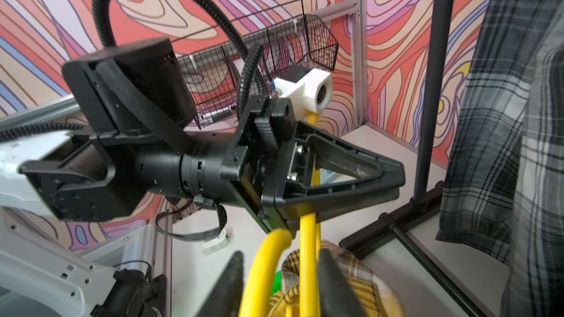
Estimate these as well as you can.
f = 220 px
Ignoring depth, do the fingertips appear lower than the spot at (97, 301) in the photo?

No

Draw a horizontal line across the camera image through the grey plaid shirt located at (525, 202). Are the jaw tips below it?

Yes

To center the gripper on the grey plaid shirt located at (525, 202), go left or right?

Right

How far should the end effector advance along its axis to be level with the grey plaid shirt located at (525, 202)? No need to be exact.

~7 centimeters

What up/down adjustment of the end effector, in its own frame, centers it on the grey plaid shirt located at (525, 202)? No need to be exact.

Down by 3 centimeters

